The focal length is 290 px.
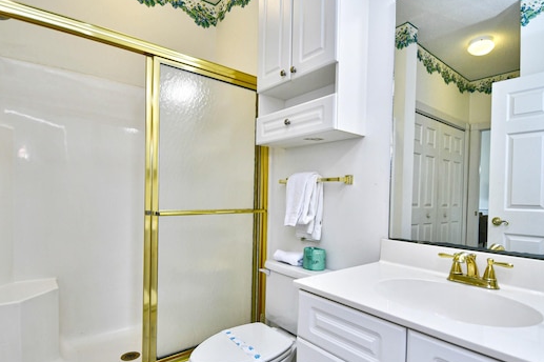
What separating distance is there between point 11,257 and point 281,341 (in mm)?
1711

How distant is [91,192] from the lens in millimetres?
2105

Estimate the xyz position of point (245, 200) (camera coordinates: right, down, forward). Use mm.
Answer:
(-169, 129, 1897)

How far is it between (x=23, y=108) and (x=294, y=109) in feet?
5.64

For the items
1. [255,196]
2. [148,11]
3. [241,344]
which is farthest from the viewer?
[148,11]

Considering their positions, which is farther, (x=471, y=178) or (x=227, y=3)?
(x=227, y=3)

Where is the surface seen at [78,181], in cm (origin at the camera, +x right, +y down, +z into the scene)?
(-134, 1, 207)

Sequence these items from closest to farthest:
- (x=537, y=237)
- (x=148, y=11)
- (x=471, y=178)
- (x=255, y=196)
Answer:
(x=537, y=237) → (x=471, y=178) → (x=255, y=196) → (x=148, y=11)

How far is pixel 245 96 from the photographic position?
192 cm

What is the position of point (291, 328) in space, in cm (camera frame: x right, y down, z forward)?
(11, 78, 151)

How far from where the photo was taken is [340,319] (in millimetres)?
855

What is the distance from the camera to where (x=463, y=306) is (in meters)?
0.96

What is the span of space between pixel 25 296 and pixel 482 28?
2.58m

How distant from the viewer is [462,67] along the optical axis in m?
1.18

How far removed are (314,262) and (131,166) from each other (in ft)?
5.19

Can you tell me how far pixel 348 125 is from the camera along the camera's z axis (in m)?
1.35

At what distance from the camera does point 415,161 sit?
50.8 inches

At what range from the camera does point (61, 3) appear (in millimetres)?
1965

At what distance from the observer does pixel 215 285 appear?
1.76 meters

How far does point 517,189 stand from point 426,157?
1.15 ft

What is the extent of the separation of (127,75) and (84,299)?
5.36 ft

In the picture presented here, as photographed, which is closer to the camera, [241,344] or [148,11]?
[241,344]

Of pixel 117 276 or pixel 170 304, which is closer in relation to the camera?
pixel 170 304
